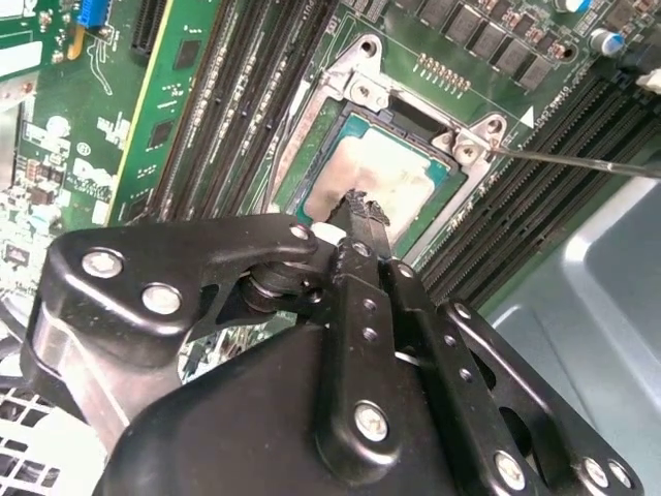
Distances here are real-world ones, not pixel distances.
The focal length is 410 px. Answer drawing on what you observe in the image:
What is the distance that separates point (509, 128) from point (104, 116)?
0.513ft

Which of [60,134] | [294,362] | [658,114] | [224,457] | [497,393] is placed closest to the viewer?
[224,457]

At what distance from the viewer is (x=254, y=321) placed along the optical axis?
10.8 centimetres

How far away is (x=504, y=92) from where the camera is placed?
148 mm

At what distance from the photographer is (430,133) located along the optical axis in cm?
15.7

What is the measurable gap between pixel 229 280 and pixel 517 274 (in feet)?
0.491

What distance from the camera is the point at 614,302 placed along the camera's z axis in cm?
15.5

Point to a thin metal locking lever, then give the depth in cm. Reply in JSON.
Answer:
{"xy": [578, 160], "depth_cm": 11.8}

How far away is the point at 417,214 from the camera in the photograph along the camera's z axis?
0.581 feet

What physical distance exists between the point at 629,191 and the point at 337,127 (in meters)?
0.124

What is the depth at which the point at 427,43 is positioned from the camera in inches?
5.50

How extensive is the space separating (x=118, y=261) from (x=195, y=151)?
0.101 m

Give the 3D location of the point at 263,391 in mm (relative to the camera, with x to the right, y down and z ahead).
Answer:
(-10, 23, 65)

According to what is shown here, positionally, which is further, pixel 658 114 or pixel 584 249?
pixel 584 249

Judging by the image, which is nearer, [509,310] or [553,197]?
[553,197]

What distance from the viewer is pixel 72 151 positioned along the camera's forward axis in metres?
0.167

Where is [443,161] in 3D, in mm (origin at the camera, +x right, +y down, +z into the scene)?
(45, -33, 160)

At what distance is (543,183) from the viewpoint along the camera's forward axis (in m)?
0.166
